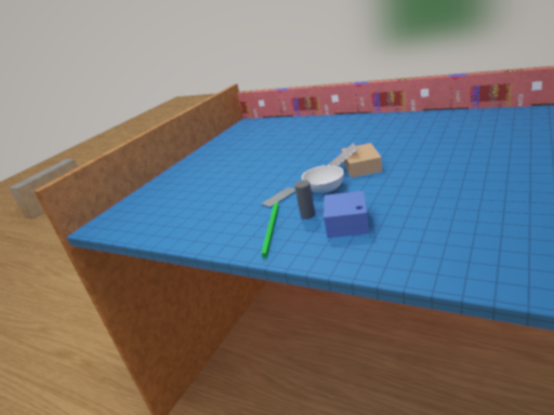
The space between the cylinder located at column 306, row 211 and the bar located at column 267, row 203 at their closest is 9 centimetres.
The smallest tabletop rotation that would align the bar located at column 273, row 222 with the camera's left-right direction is 83 deg.
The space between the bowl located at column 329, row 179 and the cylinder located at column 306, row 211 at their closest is 7 centimetres.
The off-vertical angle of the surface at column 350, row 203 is 90 deg.
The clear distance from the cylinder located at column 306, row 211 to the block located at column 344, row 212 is 3 centimetres.
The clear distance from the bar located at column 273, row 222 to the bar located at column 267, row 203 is 1 centimetre.
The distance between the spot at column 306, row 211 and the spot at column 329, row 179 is 19 centimetres.
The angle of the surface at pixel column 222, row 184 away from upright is 90 deg.
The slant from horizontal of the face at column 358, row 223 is 90 deg.
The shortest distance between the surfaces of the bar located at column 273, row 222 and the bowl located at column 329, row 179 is 8 centimetres.
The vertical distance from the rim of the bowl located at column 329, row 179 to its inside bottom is 4 centimetres.
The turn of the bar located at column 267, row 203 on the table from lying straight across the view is 43 deg.
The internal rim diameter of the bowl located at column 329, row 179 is 10 centimetres.
